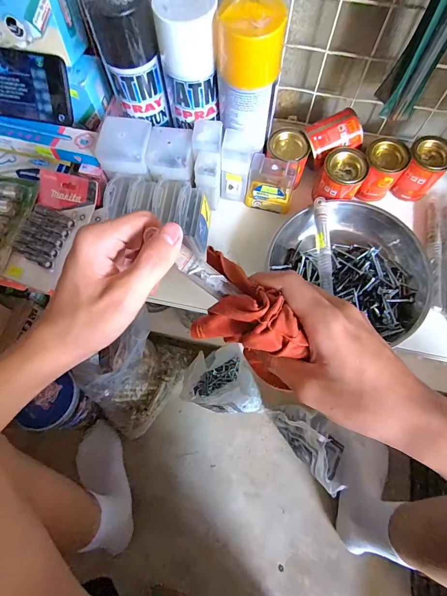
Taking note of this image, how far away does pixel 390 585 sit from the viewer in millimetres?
631

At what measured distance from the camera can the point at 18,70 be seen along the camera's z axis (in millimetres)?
405

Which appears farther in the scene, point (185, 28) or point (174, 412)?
point (174, 412)

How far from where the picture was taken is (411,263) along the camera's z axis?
421mm

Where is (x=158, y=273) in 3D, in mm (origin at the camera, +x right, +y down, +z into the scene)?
(-45, -17, 222)

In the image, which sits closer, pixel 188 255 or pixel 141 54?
pixel 188 255

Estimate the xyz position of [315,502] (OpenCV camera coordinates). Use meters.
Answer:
(0.184, 0.409, 0.649)

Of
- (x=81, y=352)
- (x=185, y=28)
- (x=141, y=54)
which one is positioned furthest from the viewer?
(x=141, y=54)

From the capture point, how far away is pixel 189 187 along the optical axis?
40.8 centimetres

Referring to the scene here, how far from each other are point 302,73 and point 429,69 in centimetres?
16.6

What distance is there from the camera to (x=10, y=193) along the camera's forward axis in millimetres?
409

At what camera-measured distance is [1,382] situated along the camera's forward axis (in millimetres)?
214

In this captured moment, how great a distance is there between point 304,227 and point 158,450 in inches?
21.69

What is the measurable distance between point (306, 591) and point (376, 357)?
65.1cm

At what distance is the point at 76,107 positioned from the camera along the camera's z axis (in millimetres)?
425

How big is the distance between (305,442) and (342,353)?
479 millimetres

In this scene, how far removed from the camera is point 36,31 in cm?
37.7

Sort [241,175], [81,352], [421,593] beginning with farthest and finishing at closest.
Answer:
[421,593] > [241,175] > [81,352]

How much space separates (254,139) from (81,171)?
0.753 ft

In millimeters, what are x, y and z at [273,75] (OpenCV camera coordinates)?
(52, -234, 342)

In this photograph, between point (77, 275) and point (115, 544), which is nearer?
point (77, 275)

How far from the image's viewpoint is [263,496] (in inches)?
26.09

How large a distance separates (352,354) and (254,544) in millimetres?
619
